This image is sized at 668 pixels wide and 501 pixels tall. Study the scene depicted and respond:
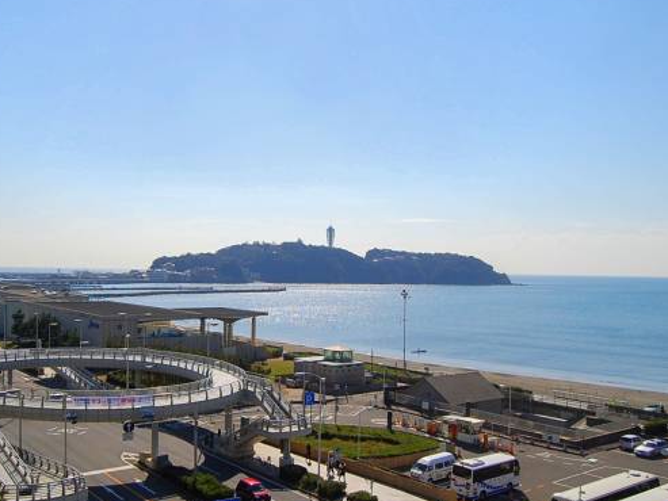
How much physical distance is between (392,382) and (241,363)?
17672 mm

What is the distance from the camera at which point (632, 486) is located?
107 ft

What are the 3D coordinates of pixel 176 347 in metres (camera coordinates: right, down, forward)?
(-16.93, 10.48, 73.66)

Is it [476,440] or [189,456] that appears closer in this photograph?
[189,456]

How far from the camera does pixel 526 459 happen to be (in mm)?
41775

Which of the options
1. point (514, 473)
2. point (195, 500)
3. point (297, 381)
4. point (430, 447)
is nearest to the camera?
point (195, 500)

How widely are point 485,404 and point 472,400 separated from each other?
1384 mm

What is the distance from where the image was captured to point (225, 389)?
127 ft

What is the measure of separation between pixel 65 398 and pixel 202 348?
4544 centimetres

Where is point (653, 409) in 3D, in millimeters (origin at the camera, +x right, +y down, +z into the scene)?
(28201, 14091, 61071)

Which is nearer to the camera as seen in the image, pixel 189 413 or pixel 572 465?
pixel 189 413

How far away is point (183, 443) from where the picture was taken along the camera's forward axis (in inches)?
1631

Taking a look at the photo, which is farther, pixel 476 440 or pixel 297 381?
pixel 297 381

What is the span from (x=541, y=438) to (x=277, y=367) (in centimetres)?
3747

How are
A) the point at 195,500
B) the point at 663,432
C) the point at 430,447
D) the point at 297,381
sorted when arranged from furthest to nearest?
1. the point at 297,381
2. the point at 663,432
3. the point at 430,447
4. the point at 195,500

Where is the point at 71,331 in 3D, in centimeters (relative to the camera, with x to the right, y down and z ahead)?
(-2977, 917, 7725)

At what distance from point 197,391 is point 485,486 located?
52.5 ft

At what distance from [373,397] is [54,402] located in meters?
33.8

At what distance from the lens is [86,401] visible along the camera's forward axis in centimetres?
3350

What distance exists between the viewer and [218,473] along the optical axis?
3515 cm

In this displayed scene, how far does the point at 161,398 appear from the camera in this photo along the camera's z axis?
34846 mm

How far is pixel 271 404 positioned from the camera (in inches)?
1512

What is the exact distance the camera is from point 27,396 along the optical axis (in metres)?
34.0
